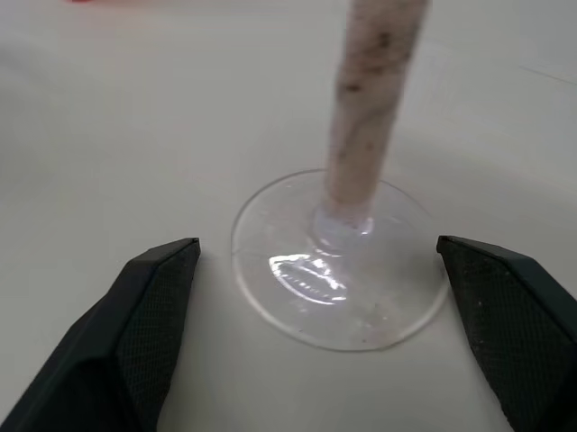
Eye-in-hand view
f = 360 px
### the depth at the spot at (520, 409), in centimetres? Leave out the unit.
6.8

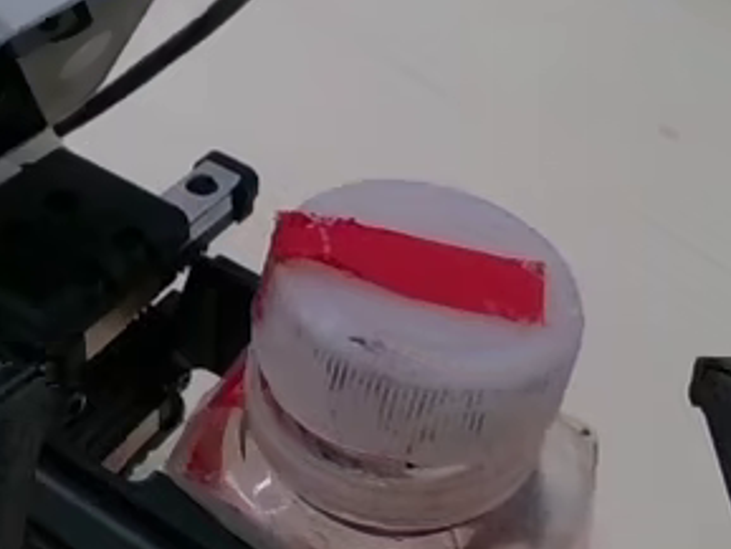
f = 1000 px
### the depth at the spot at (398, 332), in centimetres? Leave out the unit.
11.0

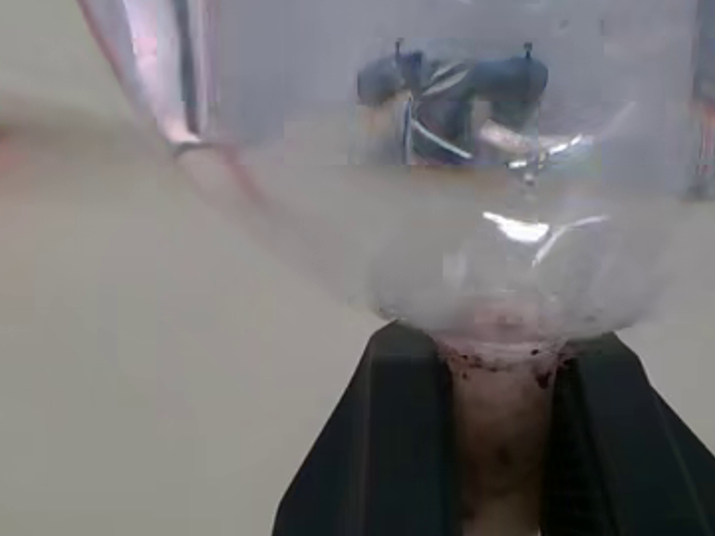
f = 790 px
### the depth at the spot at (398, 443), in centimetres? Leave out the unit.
6.7

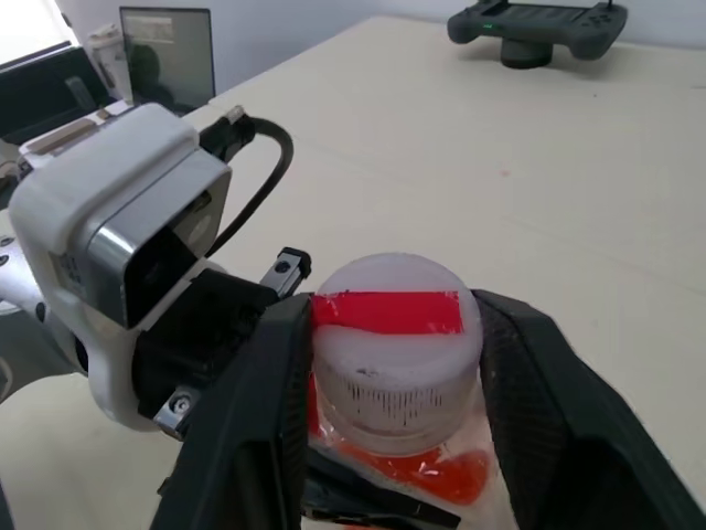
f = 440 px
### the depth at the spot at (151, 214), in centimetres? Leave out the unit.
10.0

